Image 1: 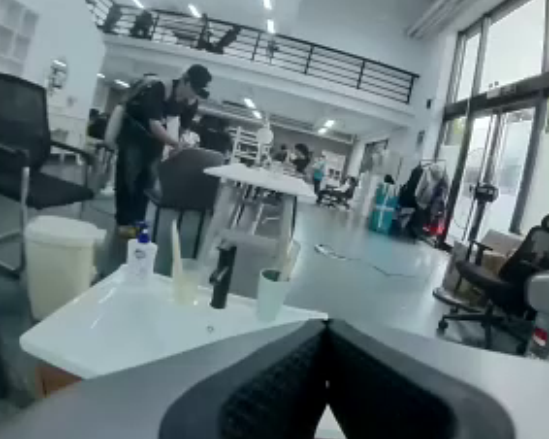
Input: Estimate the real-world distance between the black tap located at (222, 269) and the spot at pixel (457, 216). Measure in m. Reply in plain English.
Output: About 4.48 m.
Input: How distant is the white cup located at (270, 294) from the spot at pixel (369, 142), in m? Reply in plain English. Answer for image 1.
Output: approx 6.93 m
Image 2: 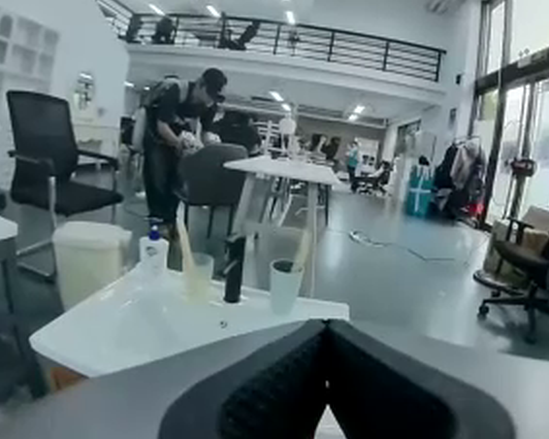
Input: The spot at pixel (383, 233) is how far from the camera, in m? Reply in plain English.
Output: 3.25 m.
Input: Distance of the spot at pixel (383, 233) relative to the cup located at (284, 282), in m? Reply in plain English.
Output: It comes to 2.83 m.
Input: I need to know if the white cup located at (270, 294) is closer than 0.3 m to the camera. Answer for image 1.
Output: no
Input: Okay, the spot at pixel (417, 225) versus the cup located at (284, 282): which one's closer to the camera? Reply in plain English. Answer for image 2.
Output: The cup located at (284, 282) is closest.
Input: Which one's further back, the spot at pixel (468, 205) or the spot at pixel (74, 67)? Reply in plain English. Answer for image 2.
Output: The spot at pixel (468, 205) is the farther one.
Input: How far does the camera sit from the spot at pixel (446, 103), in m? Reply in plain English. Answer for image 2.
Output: 4.82 m from the camera.
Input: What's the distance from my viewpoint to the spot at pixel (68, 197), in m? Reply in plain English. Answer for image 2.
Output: The camera is 1.44 m from the spot at pixel (68, 197).
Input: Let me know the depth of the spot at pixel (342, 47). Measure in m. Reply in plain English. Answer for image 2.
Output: Depth: 5.40 m.
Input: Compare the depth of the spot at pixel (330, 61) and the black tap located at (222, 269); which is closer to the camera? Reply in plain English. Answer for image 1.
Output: The black tap located at (222, 269) sits closer.
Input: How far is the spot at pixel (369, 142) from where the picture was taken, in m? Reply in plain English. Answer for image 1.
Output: Maybe 6.90 m.
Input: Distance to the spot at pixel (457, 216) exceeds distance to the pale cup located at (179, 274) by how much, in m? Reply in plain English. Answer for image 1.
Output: 3.35 m farther.
